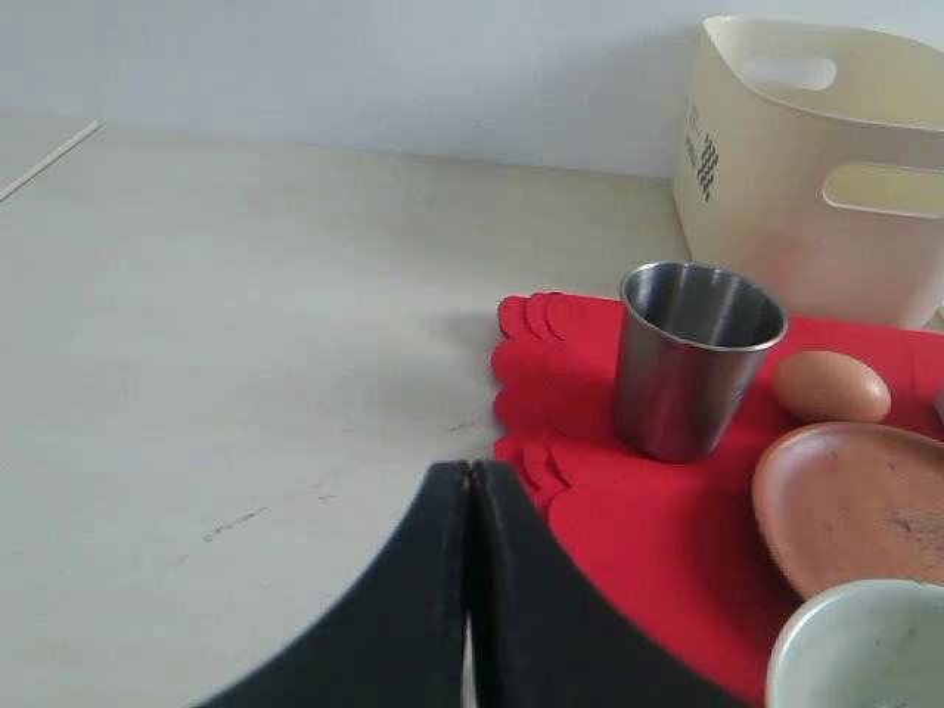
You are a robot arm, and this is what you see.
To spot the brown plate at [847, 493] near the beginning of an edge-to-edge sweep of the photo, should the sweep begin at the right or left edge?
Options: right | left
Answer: right
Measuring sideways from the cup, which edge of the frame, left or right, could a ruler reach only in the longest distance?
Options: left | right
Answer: left
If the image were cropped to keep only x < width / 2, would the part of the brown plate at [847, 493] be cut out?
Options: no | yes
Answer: yes
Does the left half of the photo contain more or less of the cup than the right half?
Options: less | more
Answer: less
